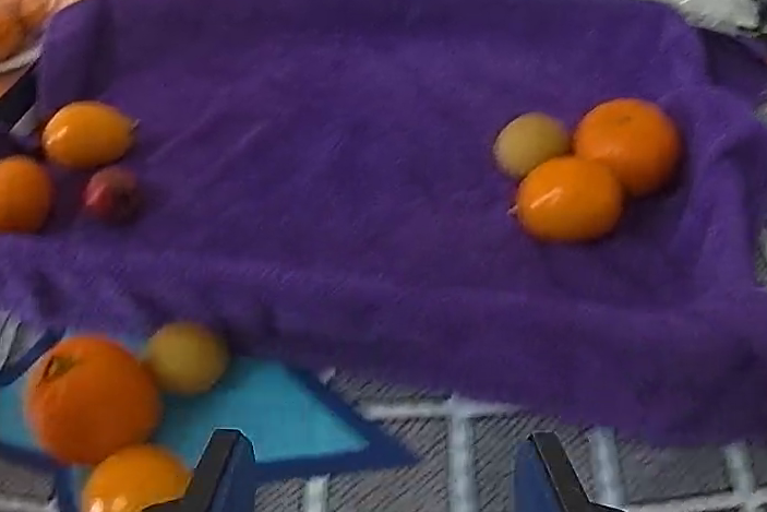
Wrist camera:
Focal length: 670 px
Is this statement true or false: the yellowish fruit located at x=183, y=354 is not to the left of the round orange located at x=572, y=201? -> false
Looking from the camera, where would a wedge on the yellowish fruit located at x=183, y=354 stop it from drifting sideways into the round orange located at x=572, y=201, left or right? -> right
